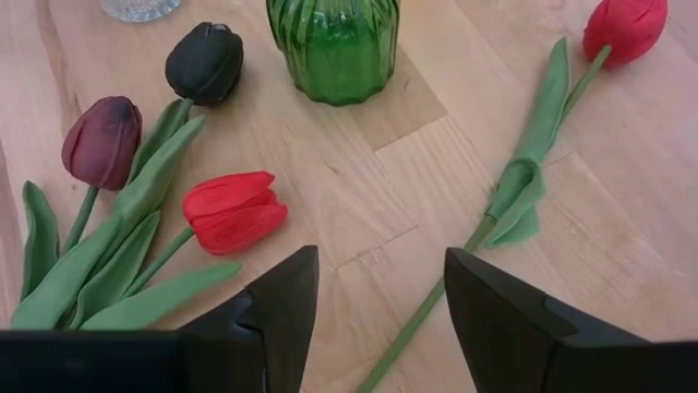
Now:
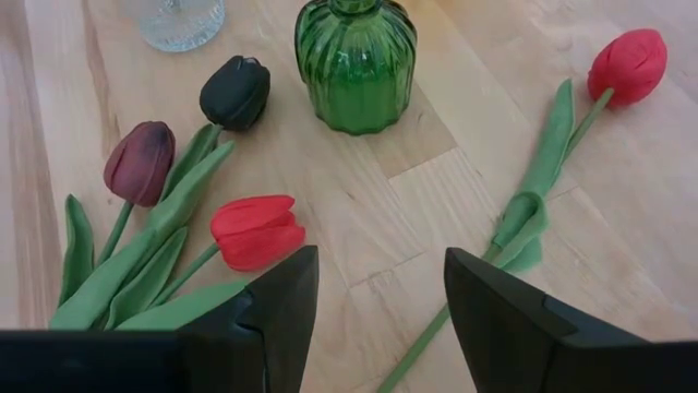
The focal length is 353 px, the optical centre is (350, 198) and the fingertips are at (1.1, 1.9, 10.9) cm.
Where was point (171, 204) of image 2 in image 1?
[140, 186]
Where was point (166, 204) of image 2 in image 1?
[134, 187]
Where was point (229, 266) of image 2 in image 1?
[205, 250]
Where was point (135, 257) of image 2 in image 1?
[103, 244]
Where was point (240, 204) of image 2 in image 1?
[215, 183]
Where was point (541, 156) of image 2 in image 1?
[536, 121]
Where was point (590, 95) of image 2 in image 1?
[586, 54]
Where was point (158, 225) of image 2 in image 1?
[126, 209]
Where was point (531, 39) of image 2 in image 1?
out of view
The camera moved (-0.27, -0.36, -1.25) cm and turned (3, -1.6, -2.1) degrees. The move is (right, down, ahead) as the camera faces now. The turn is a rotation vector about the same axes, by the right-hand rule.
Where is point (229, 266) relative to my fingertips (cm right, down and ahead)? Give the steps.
In image 1: (205, 250)
Lens distortion: small
With the camera's turn undone = (205, 250) rotated by (-3, 1.6, 2.1) degrees = (213, 263)
Parallax in x = 213 − 229 = -16 px
Pixels from centre = 213 − 350 = -137 px
Depth = (focal length × move right − pixels from centre × move ahead) ÷ parallax = (353 × (-0.27) − (-137) × (-1.25)) ÷ (-16) = (-95.31 − 171.25) ÷ (-16) = -266.56 ÷ (-16) = 16.7 cm
Right of the camera = (x − centre x) × depth ÷ focal length = (229 − 350) × 16.7 ÷ 353 = -5.7 cm
Down from the camera = (y − centre y) × depth ÷ focal length = (266 − 198) × 16.7 ÷ 353 = 3.2 cm
Offset = (right, down, depth) − fingertips = (-5.7, 3.2, 16.7) − (1.1, 1.9, 10.9) = (-6.8, 1.3, 5.8) cm
Between the fingers? no
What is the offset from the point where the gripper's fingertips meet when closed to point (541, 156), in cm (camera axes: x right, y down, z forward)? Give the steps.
In image 1: (536, 121)
Lens distortion: small
With the camera's turn undone = (536, 121) rotated by (-3, 1.6, 2.1) degrees = (549, 146)
Parallax in y = 146 − 156 = -10 px
Pixels from centre = 146 − 198 = -52 px
Depth = (focal length × move down − pixels from centre × move ahead) ÷ parallax = (353 × (-0.36) − (-52) × (-1.25)) ÷ (-10) = (-127.08 − 65) ÷ (-10) = -192.08 ÷ (-10) = 19.2 cm
Right of the camera = (x − centre x) × depth ÷ focal length = (541 − 350) × 19.2 ÷ 353 = 10.4 cm
Down from the camera = (y − centre y) × depth ÷ focal length = (156 − 198) × 19.2 ÷ 353 = -2.3 cm
Offset = (right, down, depth) − fingertips = (10.4, -2.3, 19.2) − (1.1, 1.9, 10.9) = (9.3, -4.2, 8.3) cm
Between the fingers? no
